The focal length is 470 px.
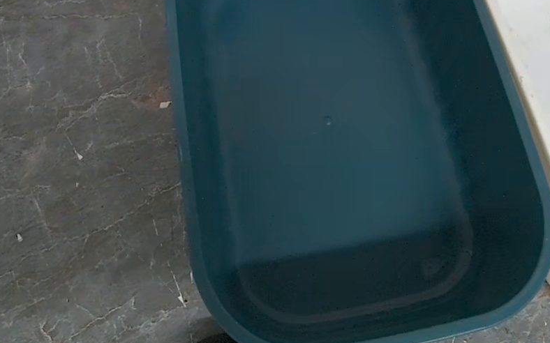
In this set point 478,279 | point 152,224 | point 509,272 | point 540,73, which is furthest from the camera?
point 540,73

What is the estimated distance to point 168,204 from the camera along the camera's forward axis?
27.9 centimetres

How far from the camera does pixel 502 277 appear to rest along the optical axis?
0.738 ft

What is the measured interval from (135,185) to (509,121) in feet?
0.681

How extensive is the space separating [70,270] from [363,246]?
6.49 inches

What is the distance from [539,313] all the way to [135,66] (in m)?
0.277

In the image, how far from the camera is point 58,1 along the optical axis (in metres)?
0.321

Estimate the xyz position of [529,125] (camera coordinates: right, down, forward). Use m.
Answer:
(0.123, -0.021, 0.223)

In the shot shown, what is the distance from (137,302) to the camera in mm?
264

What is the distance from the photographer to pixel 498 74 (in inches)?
8.93

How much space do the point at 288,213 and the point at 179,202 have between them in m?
0.065

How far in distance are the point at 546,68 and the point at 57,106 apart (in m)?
0.314

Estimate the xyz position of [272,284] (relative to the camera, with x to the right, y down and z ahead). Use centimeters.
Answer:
(-0.1, 5.7, 26.0)

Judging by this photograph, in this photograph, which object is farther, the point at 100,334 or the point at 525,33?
the point at 525,33

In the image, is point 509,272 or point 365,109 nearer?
point 509,272

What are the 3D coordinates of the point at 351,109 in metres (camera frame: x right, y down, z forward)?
(0.048, -0.037, 0.290)

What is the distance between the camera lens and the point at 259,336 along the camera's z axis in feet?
0.659

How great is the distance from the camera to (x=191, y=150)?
0.219m

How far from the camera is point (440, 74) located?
285 mm

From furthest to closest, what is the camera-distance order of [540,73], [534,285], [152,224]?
1. [540,73]
2. [152,224]
3. [534,285]

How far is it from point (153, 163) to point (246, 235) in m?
0.072

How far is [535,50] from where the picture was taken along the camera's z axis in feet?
0.988

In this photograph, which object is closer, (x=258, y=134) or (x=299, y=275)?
(x=299, y=275)
